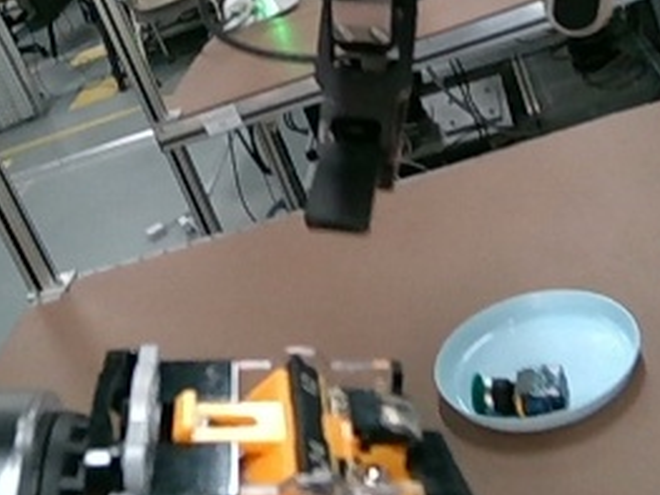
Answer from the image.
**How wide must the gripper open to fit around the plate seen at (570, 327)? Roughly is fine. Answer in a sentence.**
The physical width of the plate seen at (570, 327) comes out to 18 cm.

